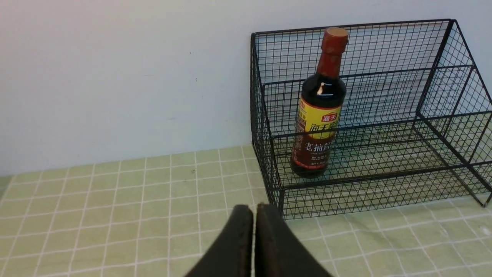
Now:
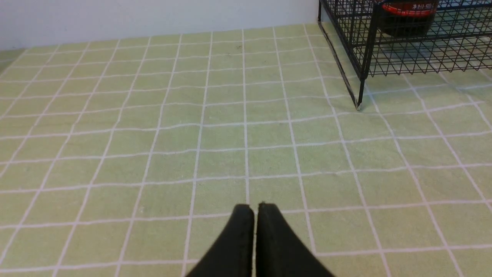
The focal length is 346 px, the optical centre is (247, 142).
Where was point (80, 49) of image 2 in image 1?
[61, 177]
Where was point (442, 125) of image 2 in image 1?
[332, 249]
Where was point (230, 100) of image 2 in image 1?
[189, 231]
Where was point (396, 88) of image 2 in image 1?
[305, 214]
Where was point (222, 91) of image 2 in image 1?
[182, 222]
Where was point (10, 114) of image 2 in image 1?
[15, 254]
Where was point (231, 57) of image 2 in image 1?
[187, 184]
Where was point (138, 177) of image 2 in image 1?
out of view
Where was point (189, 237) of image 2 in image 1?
out of view
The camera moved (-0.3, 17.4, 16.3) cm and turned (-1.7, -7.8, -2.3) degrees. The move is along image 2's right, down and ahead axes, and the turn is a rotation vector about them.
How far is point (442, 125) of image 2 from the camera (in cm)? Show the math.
In image 1: (332, 249)
Lens distortion: small
Corrected for the turn = (332, 249) rotated by (1.7, 7.8, 2.3) degrees = (379, 247)
Shift in y = 247 − 125 = 122 px
Pixels from centre = 247 − 142 = 105 px
Depth = (focal length × move down − pixels from centre × move ahead) / shift = (346 × 17.4 − 105 × 16.3) / 122 = (6020.4 − 1711.5) / 122 = 4308.9 / 122 = 35.3 cm
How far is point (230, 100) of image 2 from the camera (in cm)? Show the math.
In image 1: (189, 231)
Lens distortion: small
Corrected for the turn = (189, 231) rotated by (1.7, 7.8, 2.3) degrees = (234, 218)
Shift in y = 218 − 100 = 118 px
Pixels from centre = 218 − 142 = 76 px
Depth = (focal length × move down − pixels from centre × move ahead) / shift = (346 × 17.4 − 76 × 16.3) / 118 = (6020.4 − 1238.8) / 118 = 4781.6 / 118 = 40.5 cm
